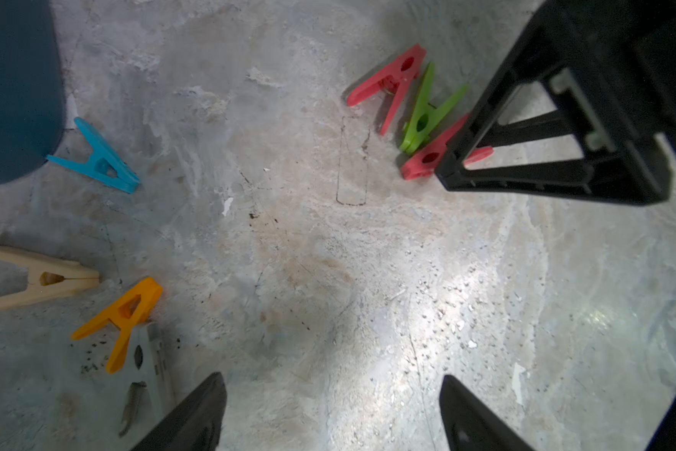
Query: Turn the photo upside down with a half-turn. Is the green pin then to the left or right of the grey clothespin @ (143, 371)?
Result: left
Query: Tapping the grey clothespin @ (143, 371) on its right edge sends it which way, toward the centre or away from the centre of the image?
Result: away from the centre
Query: To have a horizontal scan of the image reach the beige clothespin @ (57, 277) only after the green pin, should it begin at the right or left edge?
Result: right
Query: Ranking the objects by how close they appear to the image's bottom edge, closest first, does the orange clothespin @ (146, 291) rank above the blue clothespin @ (105, 159)?
Result: yes
Query: In a left-to-right scan of the image, is the orange clothespin @ (146, 291) met before or after the midpoint?
Result: before
